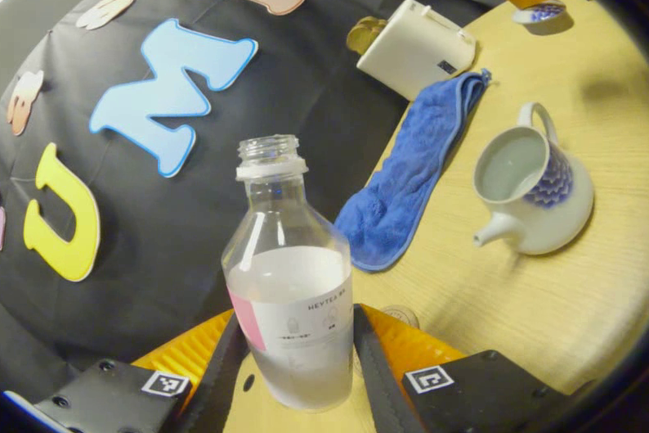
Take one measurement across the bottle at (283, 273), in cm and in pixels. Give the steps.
Real span ≈ 5.4 cm
Endpoints: (226, 280), (351, 267)
Span in pixels = √((351 - 226)² + (280 - 267)²) = 126 px
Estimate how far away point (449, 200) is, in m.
0.283
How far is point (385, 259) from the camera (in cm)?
32.0
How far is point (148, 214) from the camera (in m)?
0.548
